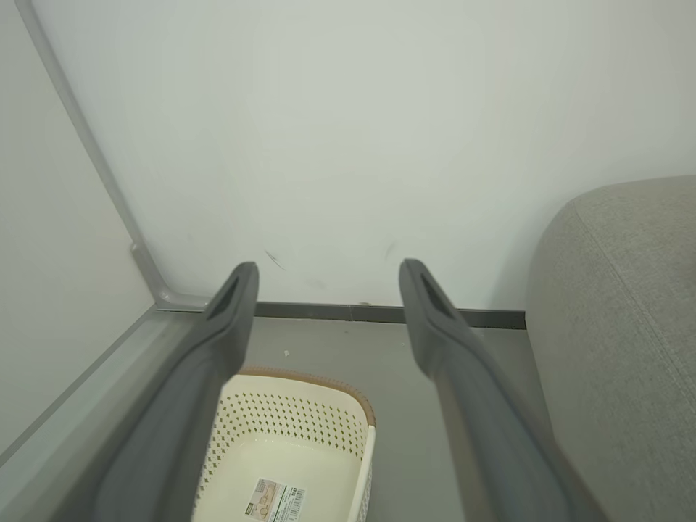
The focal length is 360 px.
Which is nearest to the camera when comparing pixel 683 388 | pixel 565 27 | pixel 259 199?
pixel 683 388

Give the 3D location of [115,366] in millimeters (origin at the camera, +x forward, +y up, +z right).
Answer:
(725, -233, -510)

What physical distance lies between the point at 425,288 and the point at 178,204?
0.74 m

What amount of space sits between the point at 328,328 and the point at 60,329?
542 mm

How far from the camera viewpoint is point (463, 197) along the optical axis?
1.948 feet

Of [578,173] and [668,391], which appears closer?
[668,391]

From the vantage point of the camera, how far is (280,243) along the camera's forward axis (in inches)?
28.56

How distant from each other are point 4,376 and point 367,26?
2.630ft

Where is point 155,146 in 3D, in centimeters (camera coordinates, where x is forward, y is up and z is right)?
(65.5, 22.7, -37.8)

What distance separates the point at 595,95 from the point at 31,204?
0.89m

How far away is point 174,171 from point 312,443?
56.9cm

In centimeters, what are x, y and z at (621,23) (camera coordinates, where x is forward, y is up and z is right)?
(43.3, 28.2, 32.5)

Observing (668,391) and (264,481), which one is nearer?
(668,391)

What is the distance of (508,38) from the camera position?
46.3 cm

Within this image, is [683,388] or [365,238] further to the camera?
[365,238]

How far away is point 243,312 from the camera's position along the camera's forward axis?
9.0cm

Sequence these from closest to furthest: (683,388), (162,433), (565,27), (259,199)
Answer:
(162,433)
(683,388)
(565,27)
(259,199)

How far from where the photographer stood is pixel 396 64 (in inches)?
19.77

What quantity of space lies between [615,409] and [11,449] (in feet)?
2.81

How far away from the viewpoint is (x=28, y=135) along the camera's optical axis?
549 mm

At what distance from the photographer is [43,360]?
582 millimetres

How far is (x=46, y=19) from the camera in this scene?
1.775 feet

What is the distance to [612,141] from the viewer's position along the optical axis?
506 millimetres
